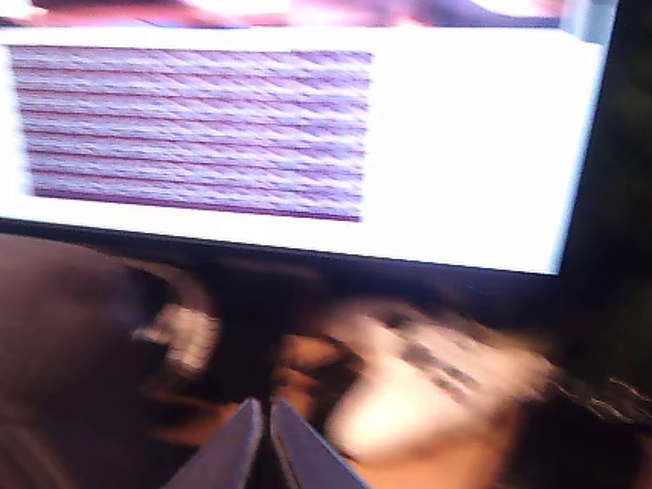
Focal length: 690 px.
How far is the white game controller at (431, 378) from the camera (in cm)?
49.0
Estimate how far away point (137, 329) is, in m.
0.40
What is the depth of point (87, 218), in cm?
51.5
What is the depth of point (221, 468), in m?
0.10
